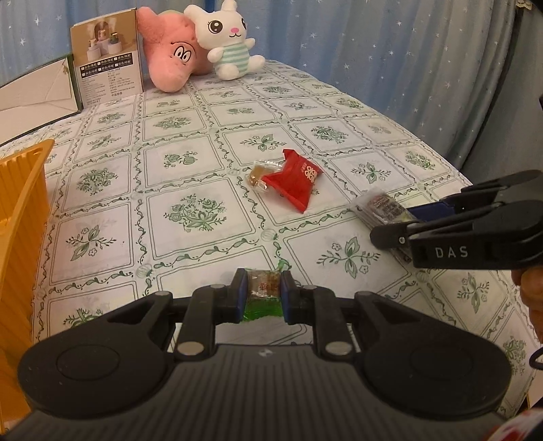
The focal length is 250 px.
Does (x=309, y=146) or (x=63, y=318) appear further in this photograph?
(x=309, y=146)

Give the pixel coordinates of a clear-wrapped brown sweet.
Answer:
(259,175)

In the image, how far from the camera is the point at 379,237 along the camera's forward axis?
18.8 centimetres

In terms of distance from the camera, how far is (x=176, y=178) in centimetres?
24.6

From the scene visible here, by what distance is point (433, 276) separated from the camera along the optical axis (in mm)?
180

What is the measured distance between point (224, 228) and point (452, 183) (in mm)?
307

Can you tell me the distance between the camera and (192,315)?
77 millimetres

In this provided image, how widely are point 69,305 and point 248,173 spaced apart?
20.8 centimetres

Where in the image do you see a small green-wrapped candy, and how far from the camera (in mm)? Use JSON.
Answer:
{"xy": [263, 292], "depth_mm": 129}

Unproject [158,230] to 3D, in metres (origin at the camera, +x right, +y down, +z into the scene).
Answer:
(-0.089, 0.013, 0.198)

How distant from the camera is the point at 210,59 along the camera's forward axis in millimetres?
418

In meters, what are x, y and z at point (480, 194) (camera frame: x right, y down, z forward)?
(0.167, -0.016, 0.143)

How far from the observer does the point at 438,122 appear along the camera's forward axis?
868 millimetres

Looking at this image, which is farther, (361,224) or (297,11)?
(297,11)

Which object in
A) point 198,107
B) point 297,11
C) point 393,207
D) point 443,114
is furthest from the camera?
point 443,114

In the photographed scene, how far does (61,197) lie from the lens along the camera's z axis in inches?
8.51

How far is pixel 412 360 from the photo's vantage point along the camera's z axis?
49 mm

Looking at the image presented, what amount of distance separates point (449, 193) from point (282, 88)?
0.347 metres

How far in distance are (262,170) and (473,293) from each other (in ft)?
0.788
